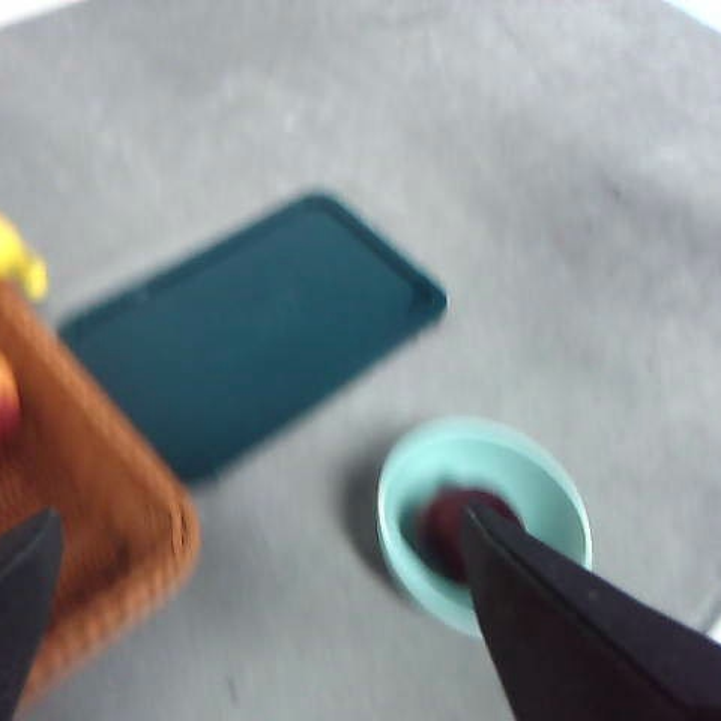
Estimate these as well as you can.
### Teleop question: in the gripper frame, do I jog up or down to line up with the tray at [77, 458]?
down

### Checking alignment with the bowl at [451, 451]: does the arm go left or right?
right

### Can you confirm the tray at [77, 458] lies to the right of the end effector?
no

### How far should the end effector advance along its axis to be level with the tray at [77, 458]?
0.254 m

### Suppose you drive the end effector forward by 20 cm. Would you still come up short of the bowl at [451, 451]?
yes

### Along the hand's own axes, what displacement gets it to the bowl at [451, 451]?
right 0.119 m, down 0.137 m, forward 0.285 m

